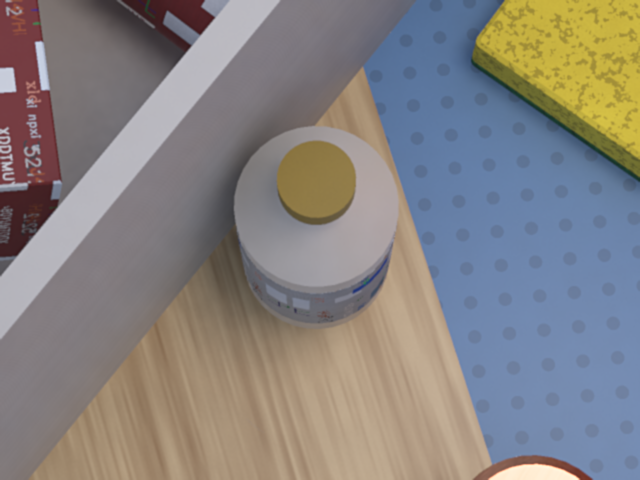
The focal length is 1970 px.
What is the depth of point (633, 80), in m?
0.869
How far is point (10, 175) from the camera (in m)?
0.729
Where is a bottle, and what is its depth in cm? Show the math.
Pixel: (316, 225)
Endpoints: (237, 227), (395, 227)
Size in the image = 395 - 237 = 158 px
Physical size: about 6.3 cm
Distance = focal length * physical size / size in the image = 1970 * 6.3 / 158 = 78.6 cm
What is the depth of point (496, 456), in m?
0.867
